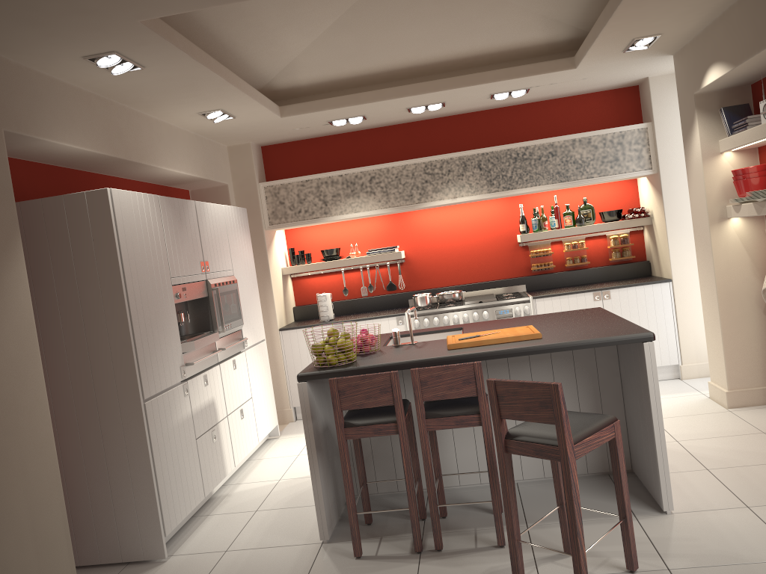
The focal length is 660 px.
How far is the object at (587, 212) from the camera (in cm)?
724.4
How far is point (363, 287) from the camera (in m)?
7.707
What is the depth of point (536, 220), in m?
7.142
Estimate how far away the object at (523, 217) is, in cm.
722.5
